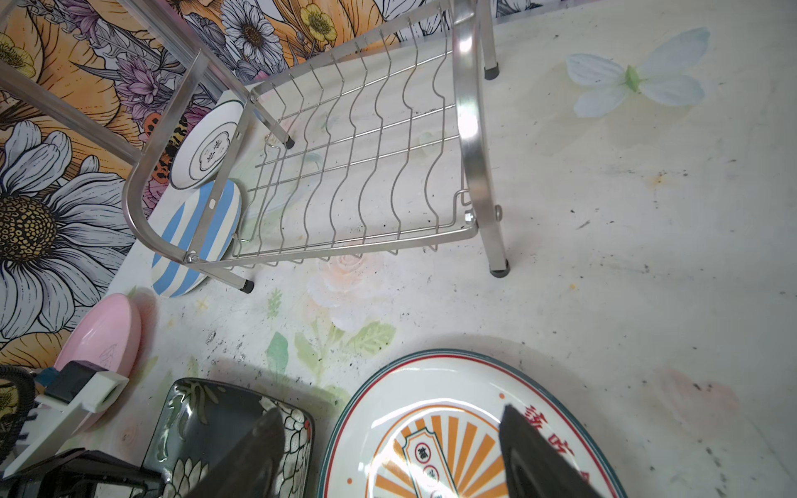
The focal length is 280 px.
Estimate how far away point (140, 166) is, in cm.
26.7
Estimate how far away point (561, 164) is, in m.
0.252
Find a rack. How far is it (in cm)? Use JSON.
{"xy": [369, 173], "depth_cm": 34.8}
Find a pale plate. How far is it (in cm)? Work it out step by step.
Pixel: (206, 144)
Edge pixels: (185, 188), (224, 103)
Apparent size = sqrt((224 - 185)**2 + (188 - 103)**2) = 94 px
Real size ~ 18.1 cm
Distance from the camera = focal length * real size / apparent size = 280 * 18.1 / 94 = 53.9 cm
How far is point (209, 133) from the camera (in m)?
0.574
